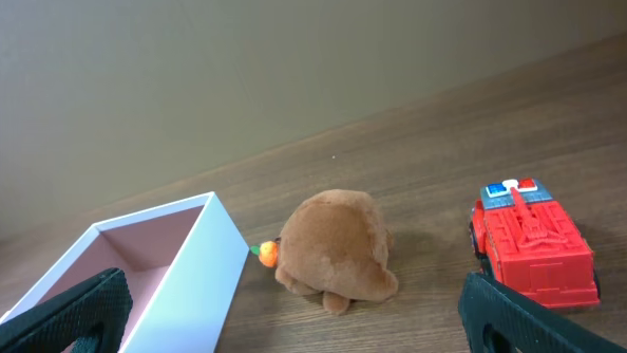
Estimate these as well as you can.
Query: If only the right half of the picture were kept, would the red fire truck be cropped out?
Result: no
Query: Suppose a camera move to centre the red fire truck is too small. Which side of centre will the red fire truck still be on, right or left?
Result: right
